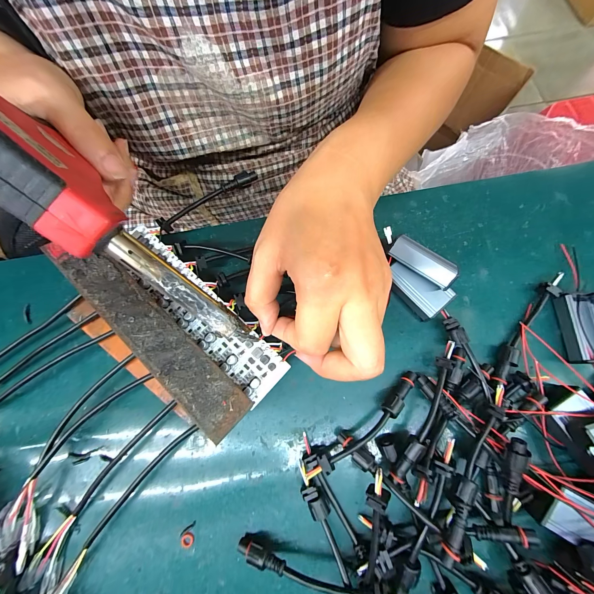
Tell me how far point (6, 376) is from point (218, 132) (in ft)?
0.87

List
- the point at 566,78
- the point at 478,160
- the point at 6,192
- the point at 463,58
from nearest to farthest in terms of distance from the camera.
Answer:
the point at 6,192 → the point at 463,58 → the point at 478,160 → the point at 566,78

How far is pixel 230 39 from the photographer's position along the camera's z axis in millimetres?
168

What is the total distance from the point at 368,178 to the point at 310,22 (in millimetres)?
101

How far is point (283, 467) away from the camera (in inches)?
7.61

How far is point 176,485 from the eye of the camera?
0.19 m

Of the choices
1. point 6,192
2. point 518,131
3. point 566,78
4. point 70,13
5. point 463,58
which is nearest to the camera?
point 6,192

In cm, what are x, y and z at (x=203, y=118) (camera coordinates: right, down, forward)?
(-7.6, -14.4, 21.3)

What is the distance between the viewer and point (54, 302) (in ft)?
0.77

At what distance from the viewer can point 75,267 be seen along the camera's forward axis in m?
0.19

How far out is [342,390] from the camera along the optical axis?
0.20 metres

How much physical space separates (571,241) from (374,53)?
225mm

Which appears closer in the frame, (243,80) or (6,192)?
(6,192)

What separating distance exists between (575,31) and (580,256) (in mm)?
1949

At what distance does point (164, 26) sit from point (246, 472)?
0.951 ft

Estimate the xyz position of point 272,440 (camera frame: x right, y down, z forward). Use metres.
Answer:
(-0.018, 0.108, 0.198)

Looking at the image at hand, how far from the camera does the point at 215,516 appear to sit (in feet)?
0.62

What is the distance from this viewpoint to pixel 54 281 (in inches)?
9.37

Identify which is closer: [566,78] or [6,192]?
[6,192]

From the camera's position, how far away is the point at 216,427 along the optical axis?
0.16 metres

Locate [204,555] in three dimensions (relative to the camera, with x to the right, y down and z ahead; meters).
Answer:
(-0.064, 0.179, 0.183)

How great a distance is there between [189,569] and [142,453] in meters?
0.08
